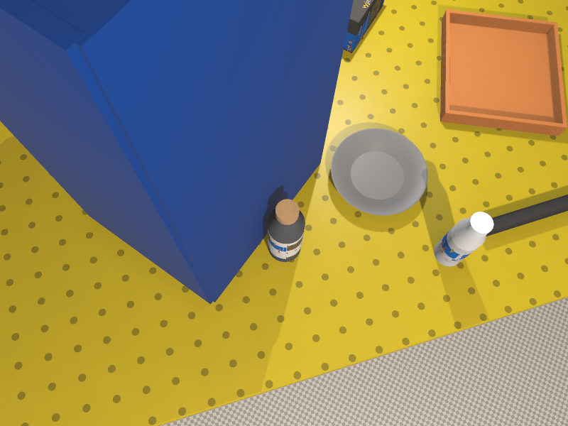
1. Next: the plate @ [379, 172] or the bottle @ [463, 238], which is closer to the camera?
the bottle
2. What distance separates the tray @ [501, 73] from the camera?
roughly 35 in
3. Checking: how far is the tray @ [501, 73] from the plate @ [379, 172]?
roughly 12 in
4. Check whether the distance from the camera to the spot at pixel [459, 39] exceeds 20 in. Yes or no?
yes
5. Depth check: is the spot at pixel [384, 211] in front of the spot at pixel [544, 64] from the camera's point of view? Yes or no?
yes
